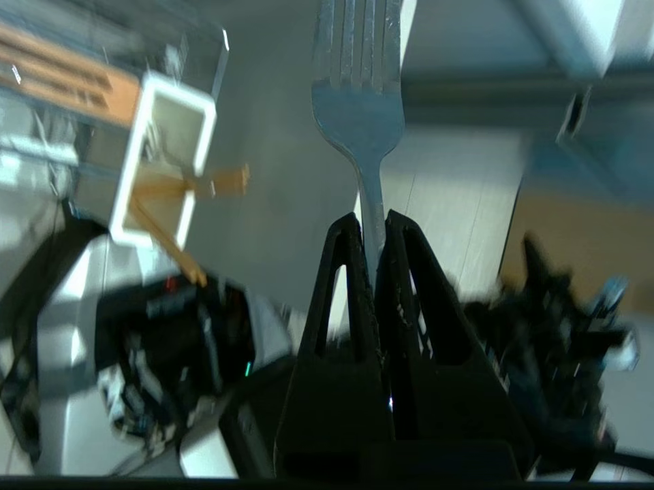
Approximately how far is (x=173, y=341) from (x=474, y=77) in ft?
2.40

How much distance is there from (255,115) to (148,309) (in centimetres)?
53.7

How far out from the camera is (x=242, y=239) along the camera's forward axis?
1.403 ft

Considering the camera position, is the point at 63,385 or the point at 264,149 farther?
the point at 63,385

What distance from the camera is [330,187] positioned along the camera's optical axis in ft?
1.18

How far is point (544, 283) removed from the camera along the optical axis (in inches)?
26.06

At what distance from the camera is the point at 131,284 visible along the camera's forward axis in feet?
2.56

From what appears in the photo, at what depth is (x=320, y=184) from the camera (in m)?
0.37

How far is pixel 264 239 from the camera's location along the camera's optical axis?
16.01 inches

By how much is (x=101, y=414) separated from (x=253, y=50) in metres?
0.69

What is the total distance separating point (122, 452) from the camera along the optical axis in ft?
2.78

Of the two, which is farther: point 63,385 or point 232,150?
point 63,385

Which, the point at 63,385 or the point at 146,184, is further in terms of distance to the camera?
the point at 63,385

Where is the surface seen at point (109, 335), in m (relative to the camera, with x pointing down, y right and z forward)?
(0.160, -0.386, 0.779)

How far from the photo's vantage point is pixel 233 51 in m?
0.47

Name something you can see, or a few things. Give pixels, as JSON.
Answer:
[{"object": "fork", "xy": [359, 115]}]

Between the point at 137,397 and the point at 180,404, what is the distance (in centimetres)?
10.7

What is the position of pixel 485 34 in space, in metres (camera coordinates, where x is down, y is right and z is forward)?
(-0.269, 0.202, 0.565)
